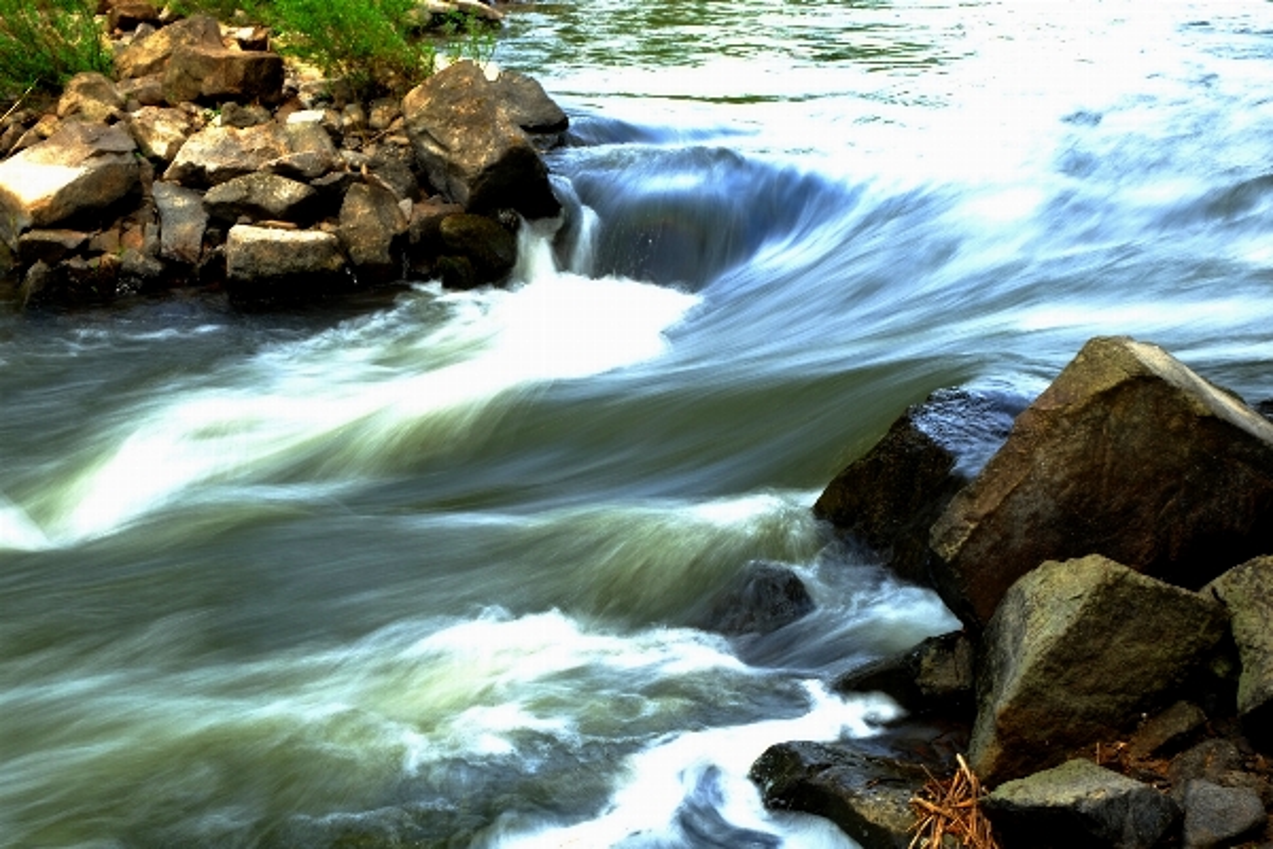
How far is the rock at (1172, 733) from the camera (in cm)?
384.2
